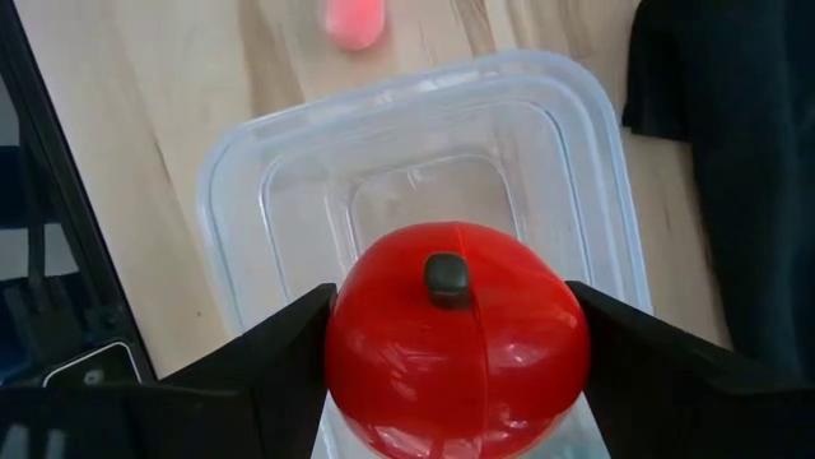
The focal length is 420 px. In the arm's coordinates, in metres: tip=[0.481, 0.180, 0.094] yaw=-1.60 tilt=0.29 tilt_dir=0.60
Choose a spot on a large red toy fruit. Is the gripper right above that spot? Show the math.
Large red toy fruit: pixel (460, 338)
Spot straight below the gripper: (454, 301)
Offset right in the picture ≈ 0.003 m
Offset up in the picture ≈ 0.003 m
Picture right, in the arm's axes = (cos(yaw), sin(yaw)) = (cos(-1.60), sin(-1.60)) = (-0.029, -1.000)
Picture up, in the arm's axes = (-sin(yaw), cos(yaw)) = (1.000, -0.029)
Move = offset right × picture right + offset up × picture up = 0.003 × (-0.029, -1.000) + 0.003 × (1.000, -0.029) = (0.003, -0.003) m
Goal = tip + move = (0.481, 0.180) + (0.003, -0.003) = (0.484, 0.177) m
Length of the move = √(0.003² + (-0.003)²) = 0.004 m
Lined up (within 0.02 m)? 0.004 < 0.02, so yes
